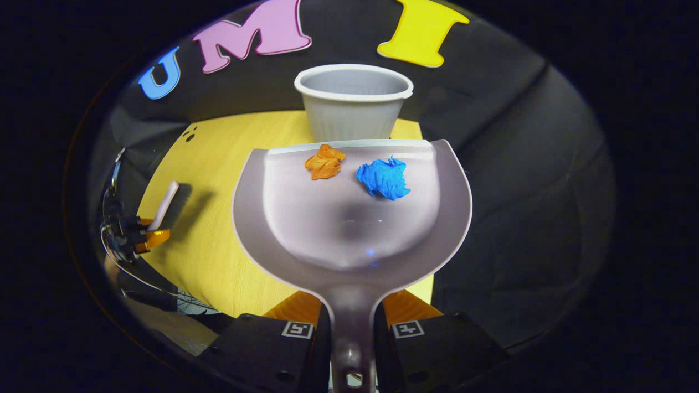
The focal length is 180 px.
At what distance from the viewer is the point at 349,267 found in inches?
5.66

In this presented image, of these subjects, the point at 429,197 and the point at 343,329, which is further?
the point at 429,197

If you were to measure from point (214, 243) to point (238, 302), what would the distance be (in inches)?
6.64

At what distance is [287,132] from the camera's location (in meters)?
0.434

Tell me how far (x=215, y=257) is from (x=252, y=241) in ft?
1.072

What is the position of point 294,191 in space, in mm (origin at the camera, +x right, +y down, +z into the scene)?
(-55, -6, 174)

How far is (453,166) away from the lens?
155 millimetres

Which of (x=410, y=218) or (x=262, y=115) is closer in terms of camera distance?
(x=410, y=218)

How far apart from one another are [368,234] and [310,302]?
8.5 centimetres

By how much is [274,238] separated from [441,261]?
0.147m

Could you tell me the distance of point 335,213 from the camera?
16.5 centimetres

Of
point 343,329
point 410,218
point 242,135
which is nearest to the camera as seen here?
point 343,329

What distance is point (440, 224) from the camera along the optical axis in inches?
5.76

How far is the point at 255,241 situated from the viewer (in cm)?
13.1

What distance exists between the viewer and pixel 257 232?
0.462 ft

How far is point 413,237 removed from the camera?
0.152 meters

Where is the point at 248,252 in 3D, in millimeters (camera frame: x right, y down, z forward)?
(-77, 48, 113)

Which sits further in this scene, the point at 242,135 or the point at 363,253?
the point at 242,135

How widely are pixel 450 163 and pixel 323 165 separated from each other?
129mm

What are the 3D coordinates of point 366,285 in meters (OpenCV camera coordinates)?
(0.012, 0.073, 0.113)

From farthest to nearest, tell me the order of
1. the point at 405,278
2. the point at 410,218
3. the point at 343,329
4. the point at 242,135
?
the point at 242,135 > the point at 410,218 > the point at 405,278 > the point at 343,329

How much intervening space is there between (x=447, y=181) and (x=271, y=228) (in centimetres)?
18.3

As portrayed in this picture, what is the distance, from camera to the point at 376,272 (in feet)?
0.440
